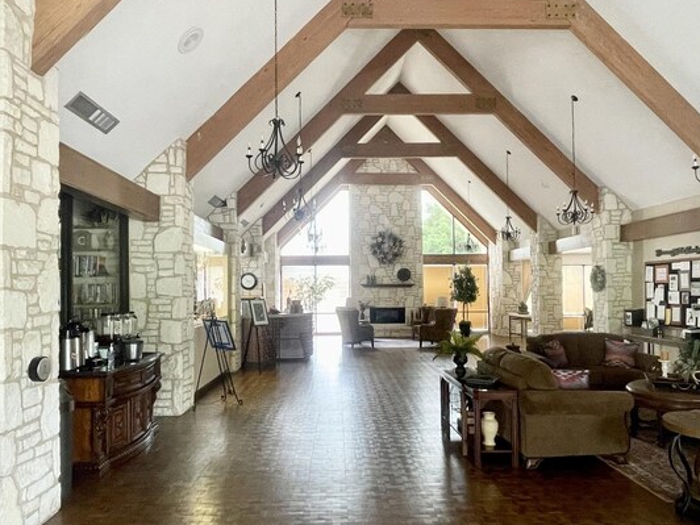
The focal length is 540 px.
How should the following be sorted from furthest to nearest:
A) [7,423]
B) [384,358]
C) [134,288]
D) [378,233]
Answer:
[378,233] → [384,358] → [134,288] → [7,423]

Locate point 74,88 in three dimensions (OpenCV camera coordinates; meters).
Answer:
(-2.26, -1.42, 4.50)

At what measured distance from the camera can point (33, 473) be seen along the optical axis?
354cm

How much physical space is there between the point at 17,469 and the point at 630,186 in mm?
9574

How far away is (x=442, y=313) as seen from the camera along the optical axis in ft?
44.9

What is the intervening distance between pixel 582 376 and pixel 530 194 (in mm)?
8185

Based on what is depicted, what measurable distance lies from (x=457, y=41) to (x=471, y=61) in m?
0.49

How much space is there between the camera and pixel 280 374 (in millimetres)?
9791

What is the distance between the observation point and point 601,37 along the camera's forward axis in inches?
259

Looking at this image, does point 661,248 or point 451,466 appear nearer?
point 451,466

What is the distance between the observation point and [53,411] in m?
3.81

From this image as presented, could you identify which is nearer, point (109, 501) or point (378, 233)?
point (109, 501)

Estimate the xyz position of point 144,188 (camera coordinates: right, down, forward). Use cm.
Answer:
(-241, -86, 638)

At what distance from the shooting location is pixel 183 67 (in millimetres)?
5437

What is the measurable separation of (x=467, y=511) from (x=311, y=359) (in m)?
7.92

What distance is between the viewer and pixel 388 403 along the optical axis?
23.8ft

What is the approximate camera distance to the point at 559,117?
891 centimetres

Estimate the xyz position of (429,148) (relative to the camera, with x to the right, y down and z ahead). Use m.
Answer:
(1.88, -2.69, 12.83)

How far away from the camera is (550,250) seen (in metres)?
13.1

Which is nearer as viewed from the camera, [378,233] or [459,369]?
[459,369]

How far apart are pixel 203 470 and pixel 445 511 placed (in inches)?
85.2

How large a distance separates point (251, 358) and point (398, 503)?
7.23 m

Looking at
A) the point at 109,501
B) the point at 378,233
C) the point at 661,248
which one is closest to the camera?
the point at 109,501
